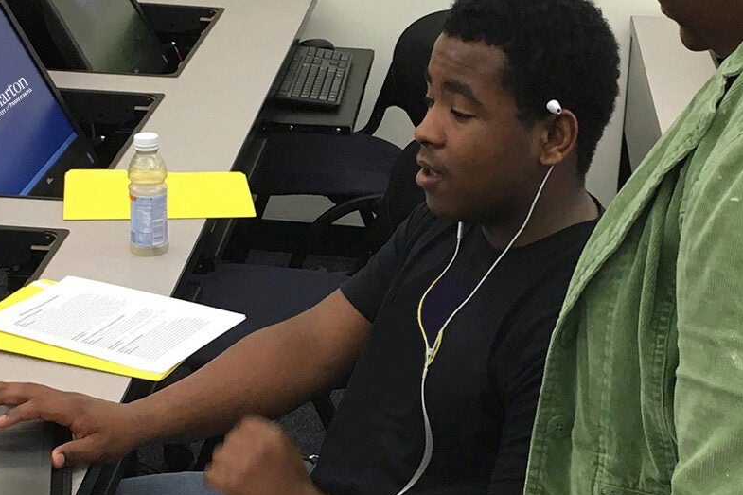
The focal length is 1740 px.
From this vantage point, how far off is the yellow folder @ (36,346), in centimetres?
194 centimetres
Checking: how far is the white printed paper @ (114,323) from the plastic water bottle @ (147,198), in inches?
8 inches
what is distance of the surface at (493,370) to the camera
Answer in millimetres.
1712 millimetres
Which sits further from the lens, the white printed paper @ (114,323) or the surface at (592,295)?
the white printed paper @ (114,323)
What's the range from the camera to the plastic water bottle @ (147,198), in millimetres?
2132 millimetres
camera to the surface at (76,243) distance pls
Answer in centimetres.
219 centimetres
